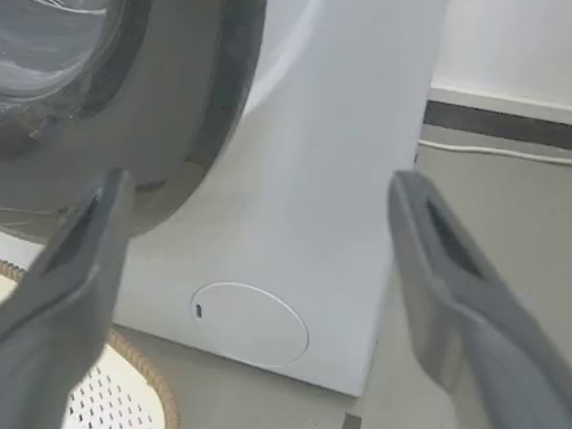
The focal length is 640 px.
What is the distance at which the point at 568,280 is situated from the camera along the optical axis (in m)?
0.795

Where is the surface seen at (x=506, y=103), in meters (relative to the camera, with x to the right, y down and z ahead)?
(0.331, -0.169, 0.967)

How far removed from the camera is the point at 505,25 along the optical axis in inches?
35.20

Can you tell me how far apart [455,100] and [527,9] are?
0.555 feet

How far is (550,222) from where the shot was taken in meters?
0.873

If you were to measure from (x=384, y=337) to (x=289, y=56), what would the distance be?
397 millimetres

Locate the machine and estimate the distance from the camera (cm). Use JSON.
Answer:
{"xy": [350, 79], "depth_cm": 40.3}

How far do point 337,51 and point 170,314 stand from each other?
336mm

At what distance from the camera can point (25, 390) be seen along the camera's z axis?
72 millimetres

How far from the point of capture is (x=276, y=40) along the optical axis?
0.411 m

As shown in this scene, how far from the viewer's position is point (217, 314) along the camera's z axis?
1.967 ft

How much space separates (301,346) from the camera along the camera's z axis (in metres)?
0.593

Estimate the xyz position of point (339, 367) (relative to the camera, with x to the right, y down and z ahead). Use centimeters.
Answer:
(4.7, 13.9, 59.9)

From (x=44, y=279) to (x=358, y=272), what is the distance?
17.15 inches

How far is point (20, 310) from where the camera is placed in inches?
3.23
